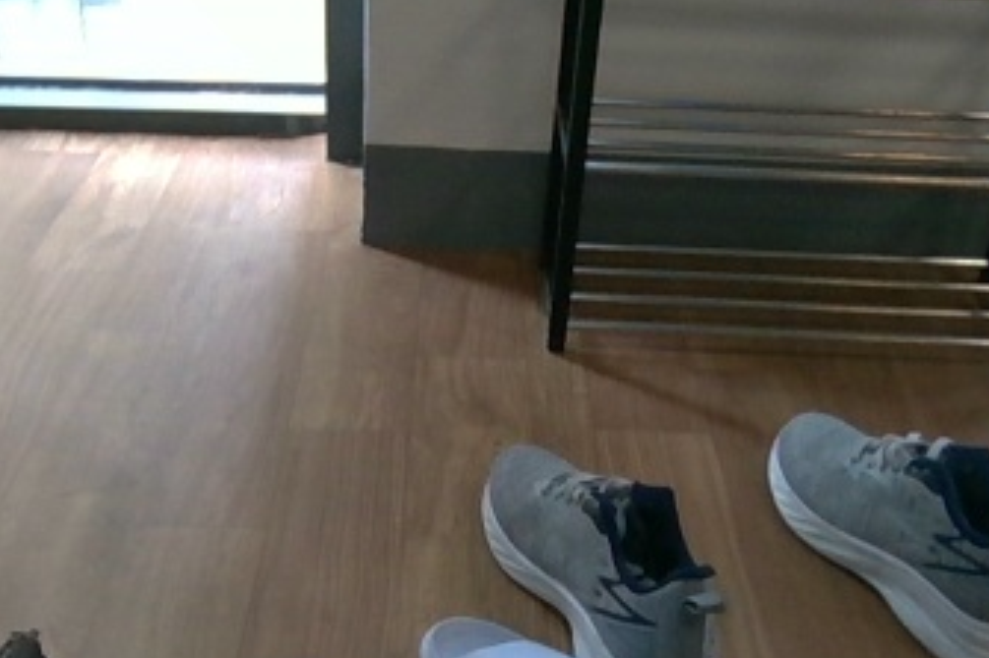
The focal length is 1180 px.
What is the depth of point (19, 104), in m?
1.66
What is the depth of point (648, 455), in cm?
97.6
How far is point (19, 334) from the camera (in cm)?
116.3
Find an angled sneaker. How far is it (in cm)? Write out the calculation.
Position in the image: (591, 544)
Opposite edges: (565, 619), (678, 524)
Apparent span = √((678 − 565)² + (619 − 524)²) = 148 px
Actual span ≈ 9.7 cm
Distance = focal length × actual span ÷ apparent span = 1180 × 9.7 ÷ 148 = 77.3 cm
